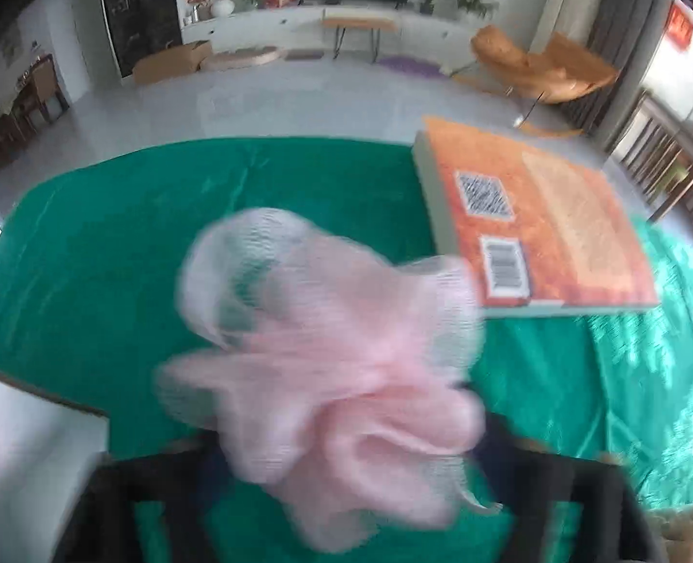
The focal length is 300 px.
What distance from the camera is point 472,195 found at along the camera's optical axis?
14.7 cm

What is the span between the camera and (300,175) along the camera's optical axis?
0.578ft

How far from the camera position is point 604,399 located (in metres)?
0.111

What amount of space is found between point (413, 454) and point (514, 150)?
0.667 ft

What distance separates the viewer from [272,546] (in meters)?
0.078

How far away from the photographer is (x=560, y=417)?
0.108m

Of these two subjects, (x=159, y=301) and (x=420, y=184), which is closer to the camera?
(x=159, y=301)

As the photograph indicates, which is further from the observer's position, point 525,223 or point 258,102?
point 258,102

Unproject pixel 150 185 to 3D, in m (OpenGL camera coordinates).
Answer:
(-0.138, 0.071, -0.170)

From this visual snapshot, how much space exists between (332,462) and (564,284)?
5.60 inches

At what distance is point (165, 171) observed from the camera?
177 mm

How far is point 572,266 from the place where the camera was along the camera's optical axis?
13.3cm

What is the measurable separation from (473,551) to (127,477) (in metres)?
0.130

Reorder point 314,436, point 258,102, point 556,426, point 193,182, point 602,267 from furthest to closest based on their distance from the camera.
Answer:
point 258,102, point 193,182, point 602,267, point 556,426, point 314,436

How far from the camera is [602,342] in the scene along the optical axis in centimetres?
12.9

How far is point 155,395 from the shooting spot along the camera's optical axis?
0.344 feet

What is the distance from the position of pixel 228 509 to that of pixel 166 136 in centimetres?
158.7

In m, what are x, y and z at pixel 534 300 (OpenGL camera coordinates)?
(0.090, -0.008, -0.123)

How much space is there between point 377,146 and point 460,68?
6.169 ft

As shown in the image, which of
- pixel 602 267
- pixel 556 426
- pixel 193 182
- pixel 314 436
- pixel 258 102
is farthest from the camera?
pixel 258 102

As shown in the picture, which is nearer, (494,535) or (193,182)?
(494,535)

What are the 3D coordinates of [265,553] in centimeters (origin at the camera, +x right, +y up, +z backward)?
(-3.3, -10.4, -7.6)

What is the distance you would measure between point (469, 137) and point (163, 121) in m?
1.702
